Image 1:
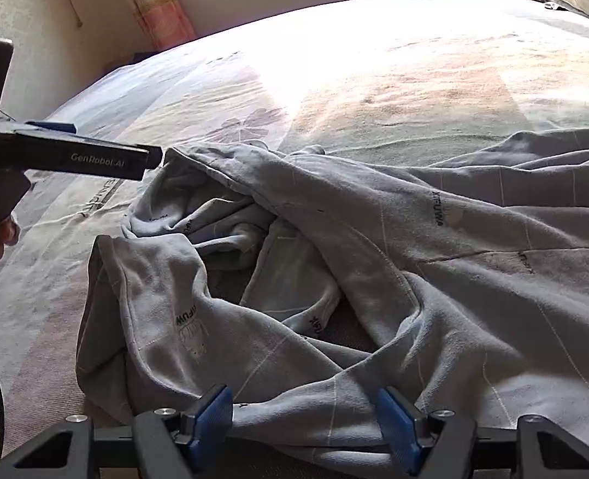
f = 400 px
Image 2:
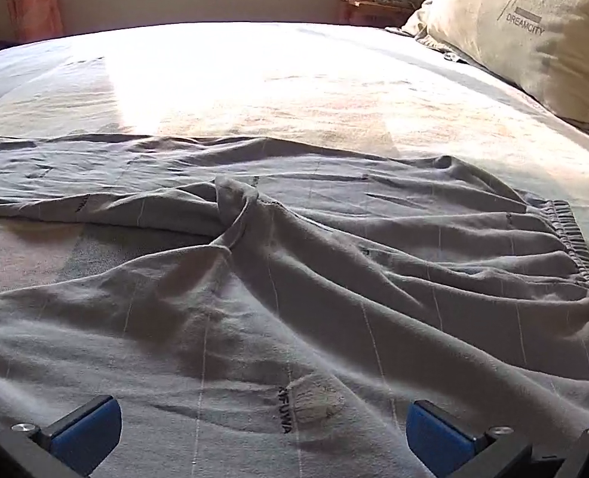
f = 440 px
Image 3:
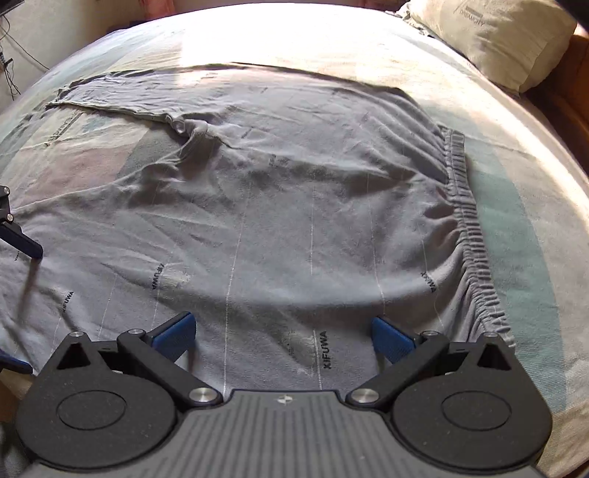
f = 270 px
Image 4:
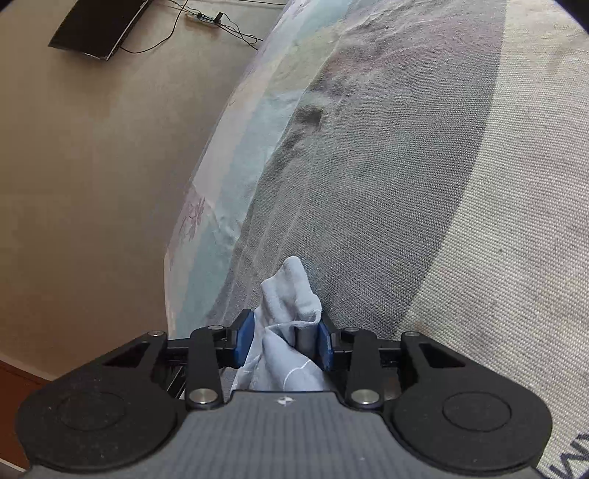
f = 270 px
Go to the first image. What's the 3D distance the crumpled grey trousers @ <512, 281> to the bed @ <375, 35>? 653 mm
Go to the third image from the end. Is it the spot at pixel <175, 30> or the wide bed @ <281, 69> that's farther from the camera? the spot at pixel <175, 30>
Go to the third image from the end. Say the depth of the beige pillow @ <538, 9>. 621 mm
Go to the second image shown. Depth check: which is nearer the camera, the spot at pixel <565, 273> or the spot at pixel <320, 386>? the spot at pixel <320, 386>
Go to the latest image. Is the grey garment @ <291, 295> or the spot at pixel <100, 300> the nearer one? the grey garment @ <291, 295>
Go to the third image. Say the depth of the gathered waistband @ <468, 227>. 172 mm
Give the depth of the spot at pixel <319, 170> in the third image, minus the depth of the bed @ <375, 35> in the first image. -479 mm
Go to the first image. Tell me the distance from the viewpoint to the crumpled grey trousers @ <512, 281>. 184 mm
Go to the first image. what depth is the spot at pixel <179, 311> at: 180 mm
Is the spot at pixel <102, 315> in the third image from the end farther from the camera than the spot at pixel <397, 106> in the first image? no
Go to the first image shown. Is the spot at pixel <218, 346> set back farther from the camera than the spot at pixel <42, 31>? no
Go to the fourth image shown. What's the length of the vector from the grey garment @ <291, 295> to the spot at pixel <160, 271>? 1554 mm
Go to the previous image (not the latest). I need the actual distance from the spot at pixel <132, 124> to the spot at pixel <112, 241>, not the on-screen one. 194 mm
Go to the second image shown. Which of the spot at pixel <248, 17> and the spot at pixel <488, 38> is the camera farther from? the spot at pixel <248, 17>
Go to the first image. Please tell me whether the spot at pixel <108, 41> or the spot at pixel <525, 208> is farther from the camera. the spot at pixel <108, 41>
